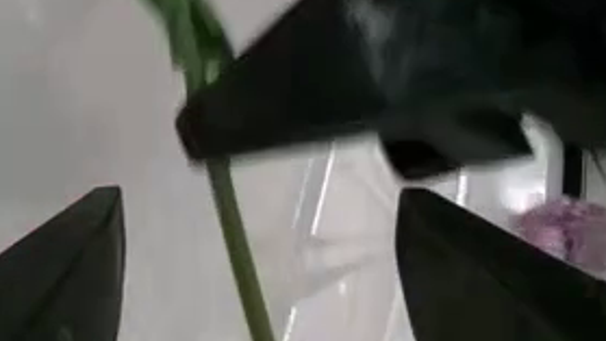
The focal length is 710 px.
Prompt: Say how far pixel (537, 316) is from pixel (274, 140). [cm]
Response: roughly 5.8 centimetres

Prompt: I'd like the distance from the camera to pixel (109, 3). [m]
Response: roughly 0.244 metres

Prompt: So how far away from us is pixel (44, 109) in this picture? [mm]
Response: roughly 218 millimetres

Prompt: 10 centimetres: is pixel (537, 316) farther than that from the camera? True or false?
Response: false

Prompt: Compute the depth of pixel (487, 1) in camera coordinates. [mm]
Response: roughly 125 millimetres

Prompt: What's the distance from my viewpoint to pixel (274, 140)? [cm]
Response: roughly 12.1 centimetres

